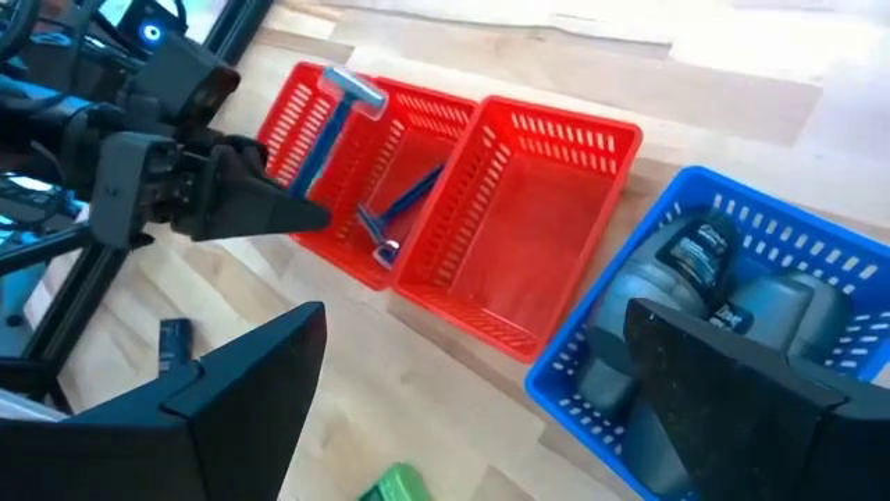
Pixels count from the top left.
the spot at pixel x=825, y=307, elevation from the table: 5 centimetres.
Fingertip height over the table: 21 centimetres.
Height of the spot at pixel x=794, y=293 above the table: 8 centimetres.
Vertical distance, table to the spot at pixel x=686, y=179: 6 centimetres.
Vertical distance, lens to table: 31 centimetres.
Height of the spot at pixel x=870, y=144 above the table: 0 centimetres.
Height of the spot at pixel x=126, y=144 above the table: 22 centimetres.
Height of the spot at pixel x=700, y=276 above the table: 7 centimetres.
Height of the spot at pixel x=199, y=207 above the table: 16 centimetres.
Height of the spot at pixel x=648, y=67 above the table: 0 centimetres.
